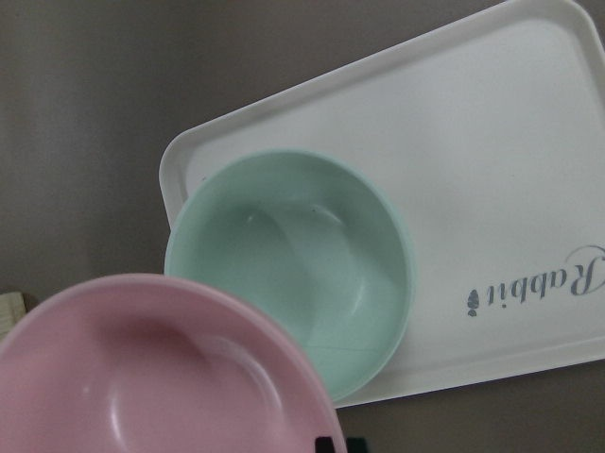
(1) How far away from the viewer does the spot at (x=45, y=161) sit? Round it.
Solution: approximately 15 in
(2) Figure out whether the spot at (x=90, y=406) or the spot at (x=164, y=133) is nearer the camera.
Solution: the spot at (x=90, y=406)
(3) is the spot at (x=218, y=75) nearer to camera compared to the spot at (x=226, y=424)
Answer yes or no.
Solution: no
